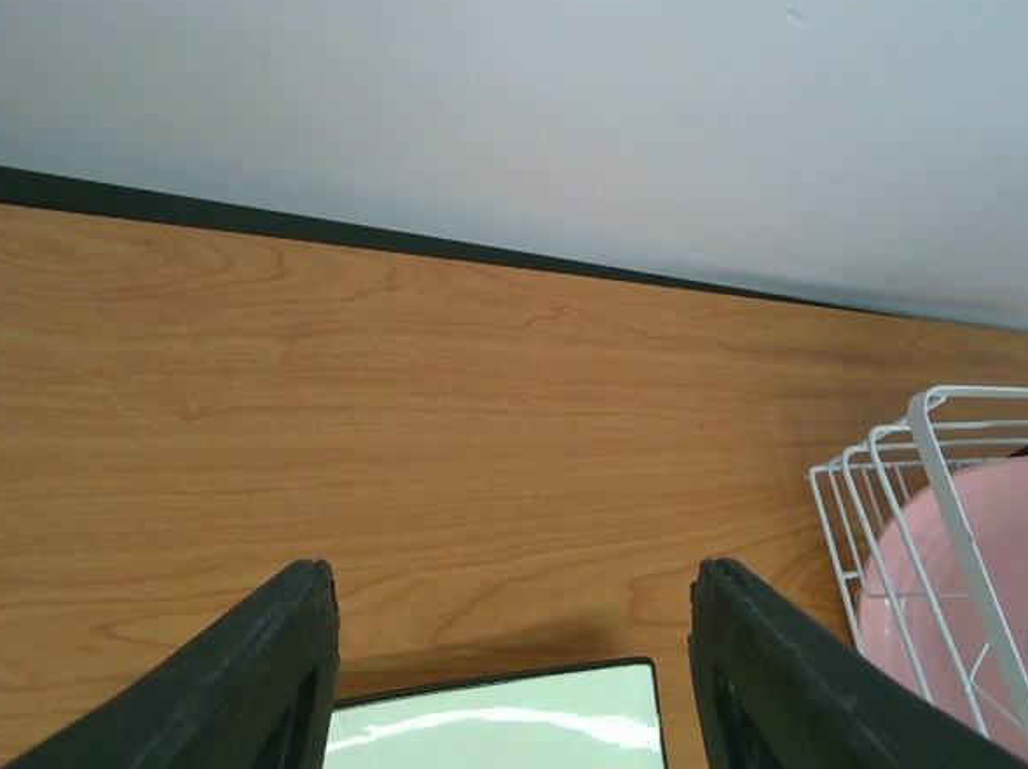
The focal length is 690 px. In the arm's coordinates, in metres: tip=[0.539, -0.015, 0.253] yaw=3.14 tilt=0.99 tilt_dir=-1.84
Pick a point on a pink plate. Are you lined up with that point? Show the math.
Pink plate: at (1014, 499)
Where the gripper would land, going straight down: (307, 686)
Error right in the image ~ 0.317 m
Error up in the image ~ 0.084 m
Image right, in the arm's axes = (cos(yaw), sin(yaw)) = (cos(3.14), sin(3.14)) = (-1.000, 0.002)
Image up, in the arm's axes = (-sin(yaw), cos(yaw)) = (-0.002, -1.000)
Move = error right * image right + error up * image up = 0.317 * (-1.000, 0.002) + 0.084 * (-0.002, -1.000) = (-0.317, -0.083) m
New position = tip + move = (0.539, -0.015) + (-0.317, -0.083) = (0.222, -0.098) m
Distance to move = sqrt((-0.317)**2 + (-0.083)**2) = 0.328 m
Lined up (within 0.02 m)? 0.328 >= 0.02, so no
